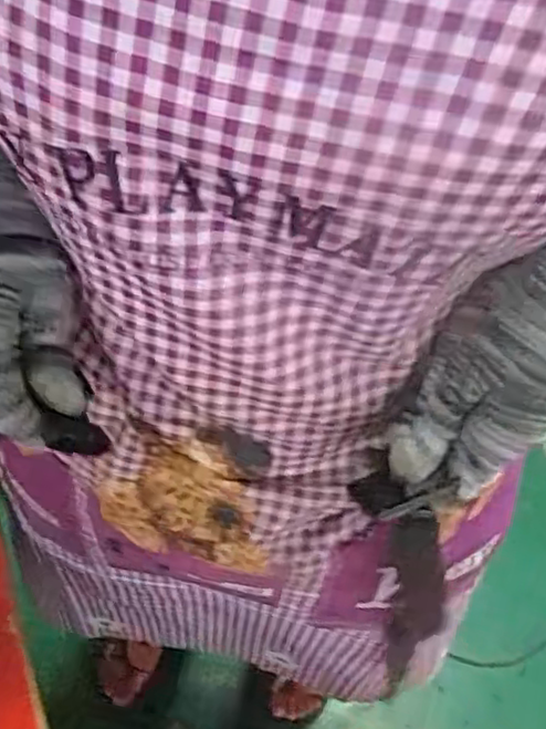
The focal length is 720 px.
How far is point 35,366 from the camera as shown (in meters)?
0.300

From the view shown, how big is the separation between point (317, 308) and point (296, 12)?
0.114m

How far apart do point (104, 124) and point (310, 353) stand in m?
0.127

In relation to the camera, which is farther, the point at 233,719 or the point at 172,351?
the point at 233,719

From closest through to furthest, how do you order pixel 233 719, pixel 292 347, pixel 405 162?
pixel 405 162, pixel 292 347, pixel 233 719

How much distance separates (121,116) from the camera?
0.705 ft

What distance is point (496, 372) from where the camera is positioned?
0.301m

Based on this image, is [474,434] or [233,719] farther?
[233,719]

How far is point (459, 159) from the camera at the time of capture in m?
0.212

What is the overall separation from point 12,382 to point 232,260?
0.353 ft

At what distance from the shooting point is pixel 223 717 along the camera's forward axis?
113.8 centimetres

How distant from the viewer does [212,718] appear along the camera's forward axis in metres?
1.133

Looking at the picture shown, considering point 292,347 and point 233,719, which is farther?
point 233,719

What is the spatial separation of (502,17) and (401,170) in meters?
0.042

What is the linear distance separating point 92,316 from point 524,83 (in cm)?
20.0

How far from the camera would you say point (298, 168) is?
0.718 ft

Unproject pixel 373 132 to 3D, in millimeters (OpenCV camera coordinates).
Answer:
(25, -61, 209)

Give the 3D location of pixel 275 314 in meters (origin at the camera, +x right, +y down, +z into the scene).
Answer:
(-0.001, -0.017, 0.283)

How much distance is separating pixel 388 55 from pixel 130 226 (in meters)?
0.095

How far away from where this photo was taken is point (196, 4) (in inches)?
7.68

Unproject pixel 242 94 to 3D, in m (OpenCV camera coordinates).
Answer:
(-0.010, -0.071, 0.206)

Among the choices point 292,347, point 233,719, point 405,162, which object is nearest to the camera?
point 405,162

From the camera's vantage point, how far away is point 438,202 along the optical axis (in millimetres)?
224
